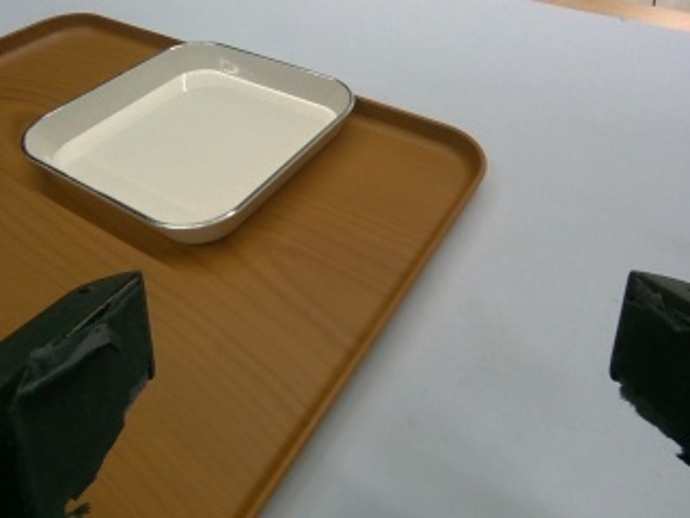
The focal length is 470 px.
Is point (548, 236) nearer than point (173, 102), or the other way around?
point (548, 236)

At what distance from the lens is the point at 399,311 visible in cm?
20.6

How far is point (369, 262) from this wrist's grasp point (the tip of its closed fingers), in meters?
0.11

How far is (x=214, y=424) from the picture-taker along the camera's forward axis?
173 millimetres

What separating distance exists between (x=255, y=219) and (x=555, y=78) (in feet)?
0.78

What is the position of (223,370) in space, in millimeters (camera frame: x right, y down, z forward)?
(-49, 44, 186)

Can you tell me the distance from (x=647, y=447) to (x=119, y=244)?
24.2 centimetres

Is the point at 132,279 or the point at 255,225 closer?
the point at 132,279

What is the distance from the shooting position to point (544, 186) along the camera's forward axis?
0.26 meters

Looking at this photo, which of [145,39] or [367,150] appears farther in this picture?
[145,39]

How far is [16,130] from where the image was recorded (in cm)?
29.6

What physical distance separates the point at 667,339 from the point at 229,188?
21.9cm

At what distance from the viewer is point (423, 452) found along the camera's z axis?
16.8 cm

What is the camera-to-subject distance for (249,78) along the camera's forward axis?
32.4 centimetres

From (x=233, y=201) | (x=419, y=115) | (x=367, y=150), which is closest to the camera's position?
(x=233, y=201)

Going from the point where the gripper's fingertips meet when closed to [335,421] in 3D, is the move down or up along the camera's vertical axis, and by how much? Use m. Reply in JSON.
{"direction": "down", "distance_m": 0.054}

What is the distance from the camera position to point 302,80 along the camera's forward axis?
30.2 cm

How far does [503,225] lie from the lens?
0.24 m

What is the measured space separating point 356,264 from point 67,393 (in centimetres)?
16.4

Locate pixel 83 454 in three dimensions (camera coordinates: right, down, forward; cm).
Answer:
(-3.7, 2.8, 6.6)

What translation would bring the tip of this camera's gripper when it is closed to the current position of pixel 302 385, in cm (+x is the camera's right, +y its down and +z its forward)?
(-2.4, 4.3, 6.9)

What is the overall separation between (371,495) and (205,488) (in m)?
0.06

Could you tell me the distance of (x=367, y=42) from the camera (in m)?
0.37

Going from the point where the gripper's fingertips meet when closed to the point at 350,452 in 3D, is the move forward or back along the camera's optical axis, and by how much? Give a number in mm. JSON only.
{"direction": "forward", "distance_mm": 55}

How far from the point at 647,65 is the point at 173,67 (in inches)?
13.30

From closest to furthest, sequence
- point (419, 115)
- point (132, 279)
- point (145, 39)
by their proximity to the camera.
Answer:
1. point (132, 279)
2. point (419, 115)
3. point (145, 39)

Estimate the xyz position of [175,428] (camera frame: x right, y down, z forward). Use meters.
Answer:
(-0.063, 0.063, 0.172)
